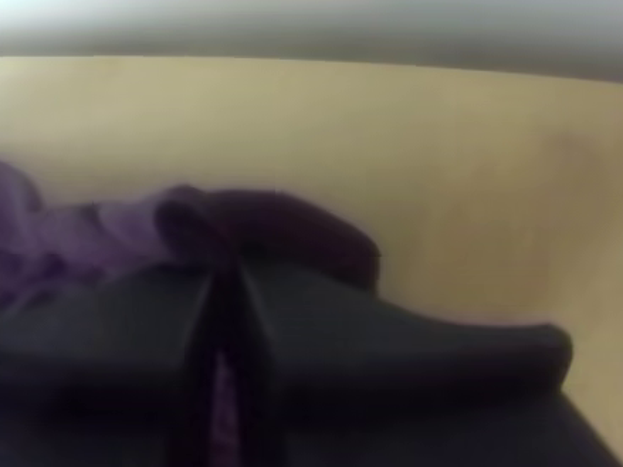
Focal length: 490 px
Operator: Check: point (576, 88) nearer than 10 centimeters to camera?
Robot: no
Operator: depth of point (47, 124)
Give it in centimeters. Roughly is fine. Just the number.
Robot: 30
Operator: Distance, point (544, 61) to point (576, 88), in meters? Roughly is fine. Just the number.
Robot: 0.16
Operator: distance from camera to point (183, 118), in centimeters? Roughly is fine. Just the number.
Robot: 27
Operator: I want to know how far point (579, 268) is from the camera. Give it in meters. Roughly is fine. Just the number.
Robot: 0.19
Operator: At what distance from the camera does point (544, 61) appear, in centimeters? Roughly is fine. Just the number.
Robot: 35
